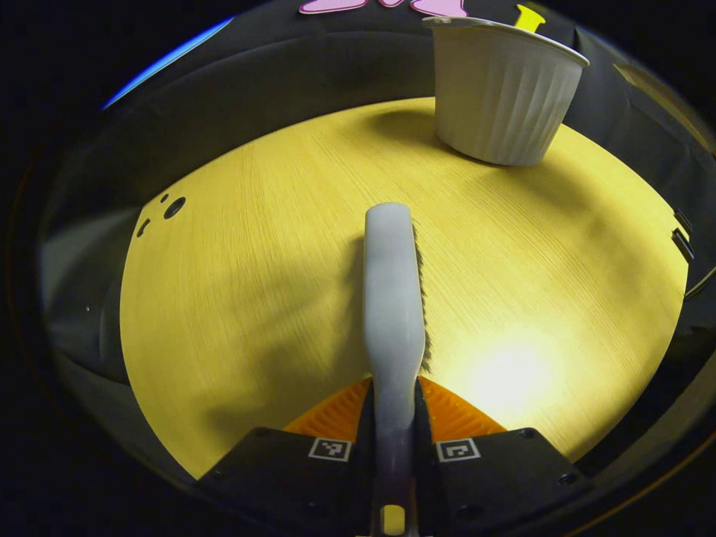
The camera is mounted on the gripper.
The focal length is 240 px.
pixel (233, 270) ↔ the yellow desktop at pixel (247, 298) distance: 3.3 centimeters
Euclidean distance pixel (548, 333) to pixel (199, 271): 28.4 centimeters
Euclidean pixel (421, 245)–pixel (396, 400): 11.8 centimeters
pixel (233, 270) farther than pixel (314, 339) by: 3.1 centimeters
